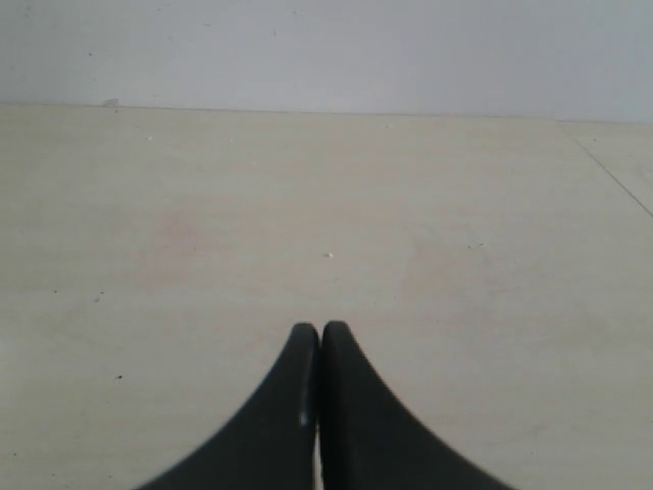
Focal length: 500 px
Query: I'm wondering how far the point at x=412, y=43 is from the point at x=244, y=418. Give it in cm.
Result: 60.6 cm
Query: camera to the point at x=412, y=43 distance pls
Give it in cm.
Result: 61.6 cm
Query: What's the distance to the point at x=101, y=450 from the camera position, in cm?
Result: 27.3 cm
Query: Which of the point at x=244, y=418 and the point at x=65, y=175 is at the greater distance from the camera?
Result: the point at x=65, y=175
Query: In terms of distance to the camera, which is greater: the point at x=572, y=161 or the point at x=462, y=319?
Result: the point at x=572, y=161
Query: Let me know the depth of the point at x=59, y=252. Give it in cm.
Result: 40.7 cm
